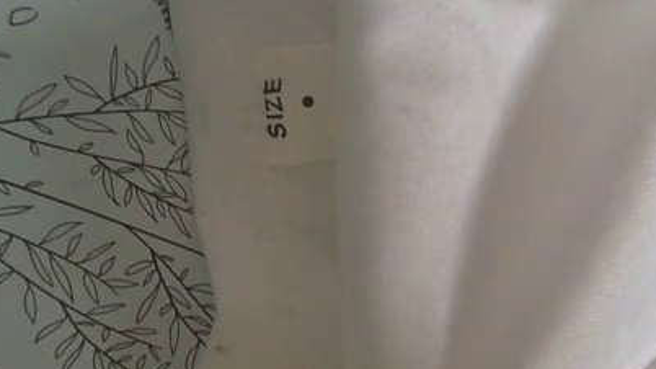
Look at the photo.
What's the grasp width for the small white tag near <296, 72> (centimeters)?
Maybe 1.5 cm.

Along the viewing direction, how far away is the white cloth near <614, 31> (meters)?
I'd estimate 0.144 m.

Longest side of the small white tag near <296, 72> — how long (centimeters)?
Roughly 2.4 cm at its longest.

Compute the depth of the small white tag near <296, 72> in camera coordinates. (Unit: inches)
5.1 in or so.

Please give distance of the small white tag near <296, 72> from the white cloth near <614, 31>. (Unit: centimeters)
My estimate is 7.3 cm.

